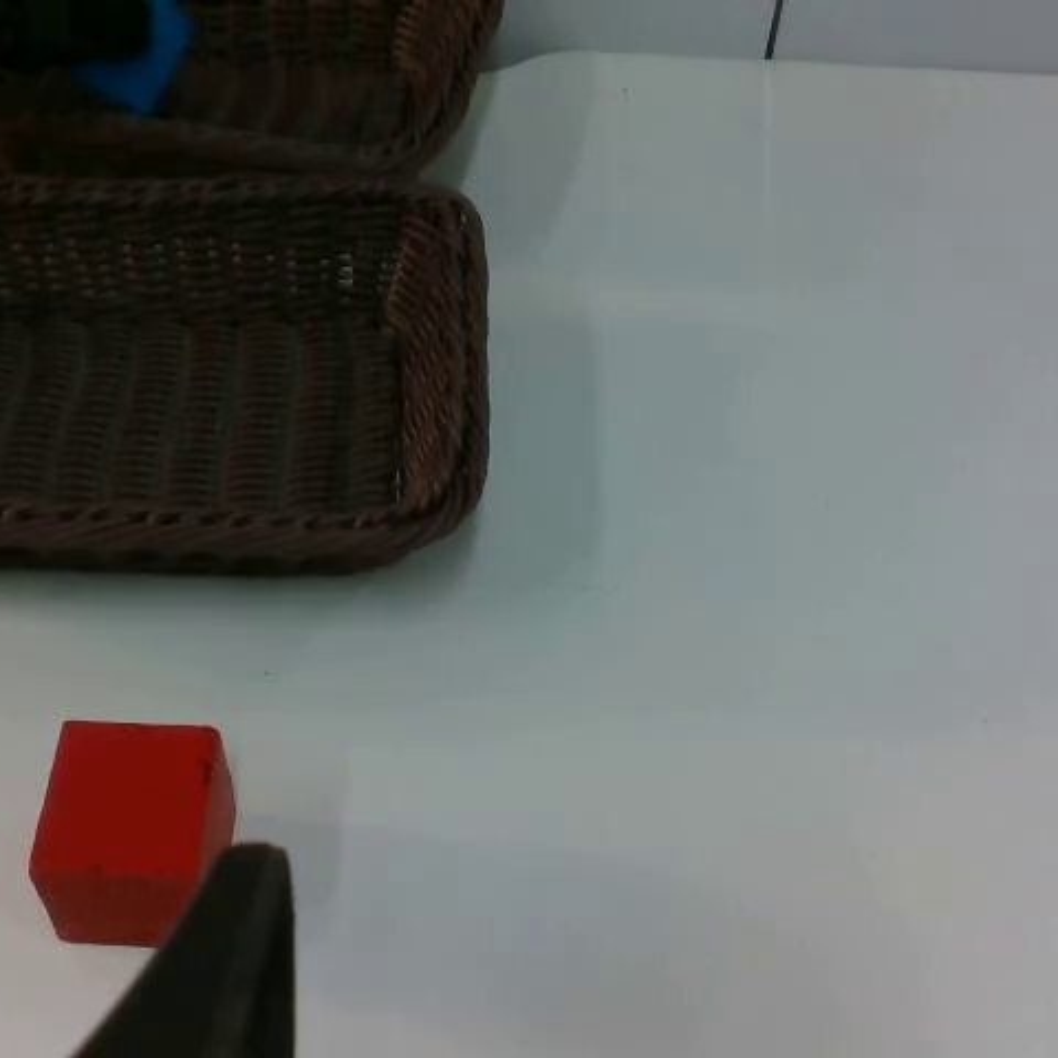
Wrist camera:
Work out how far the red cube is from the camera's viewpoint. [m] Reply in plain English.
Approximately 0.383 m.
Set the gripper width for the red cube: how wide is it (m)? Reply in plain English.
About 0.059 m across.
